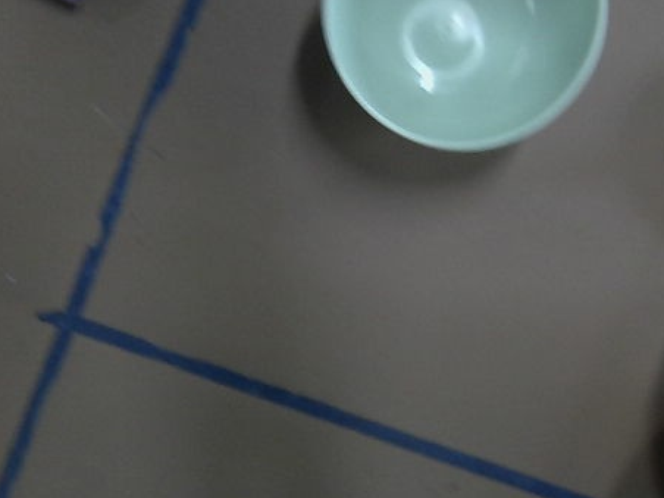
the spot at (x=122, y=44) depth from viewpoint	383 millimetres
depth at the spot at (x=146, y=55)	383 millimetres
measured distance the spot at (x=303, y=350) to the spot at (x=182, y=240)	93 millimetres
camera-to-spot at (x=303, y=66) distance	382 millimetres
